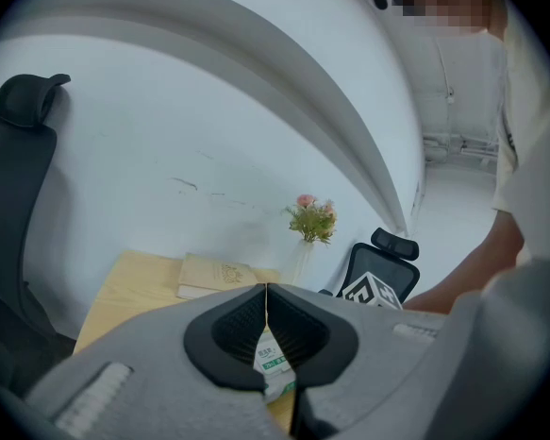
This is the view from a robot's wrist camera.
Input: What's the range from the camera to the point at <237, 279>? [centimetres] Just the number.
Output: 39.4
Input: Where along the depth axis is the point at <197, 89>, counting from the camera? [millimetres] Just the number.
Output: 291
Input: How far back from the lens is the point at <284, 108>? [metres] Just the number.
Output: 0.449
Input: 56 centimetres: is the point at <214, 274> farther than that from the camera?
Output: nope
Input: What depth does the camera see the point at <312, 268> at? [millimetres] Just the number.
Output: 833
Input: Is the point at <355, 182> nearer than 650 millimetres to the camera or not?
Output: nope
